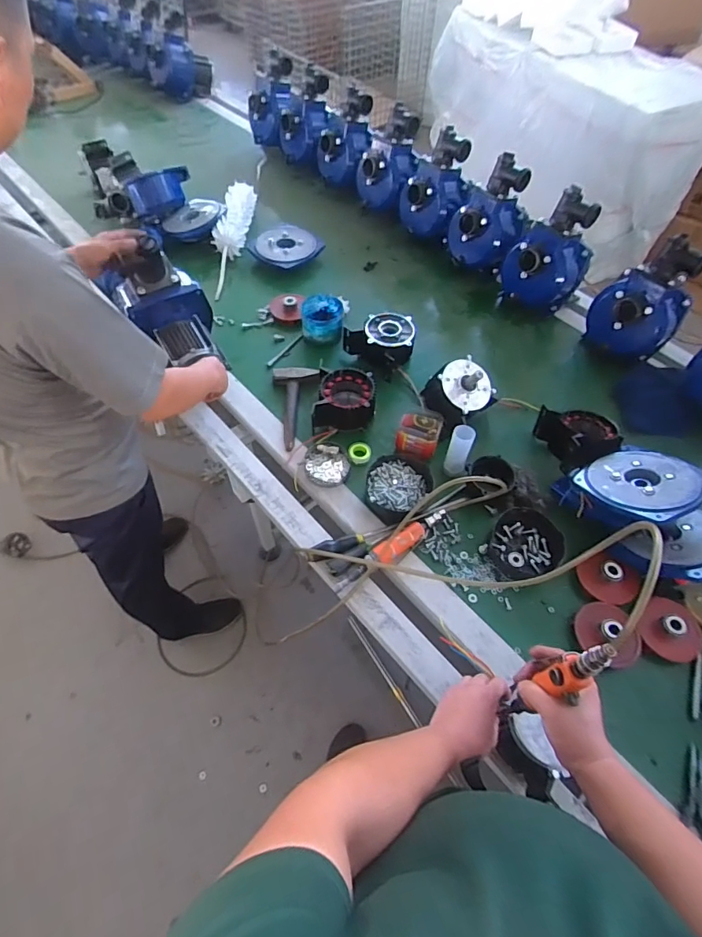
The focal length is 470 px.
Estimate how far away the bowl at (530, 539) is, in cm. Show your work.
Edge pixels: (487, 544), (564, 544)
True size parallel to the image plane ≈ 15.9 cm
Size in the image = 564 - 487 = 77 px
Depth = focal length × true size / size in the image = 470 × 15.9 / 77 = 97.1 cm
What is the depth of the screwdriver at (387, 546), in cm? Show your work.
Edge pixels: (341, 580), (446, 514)
True size parallel to the image plane ≈ 24.9 cm
Size in the image = √((446 - 341)² + (580 - 514)²) = 124 px
Depth = focal length × true size / size in the image = 470 × 24.9 / 124 = 94.4 cm
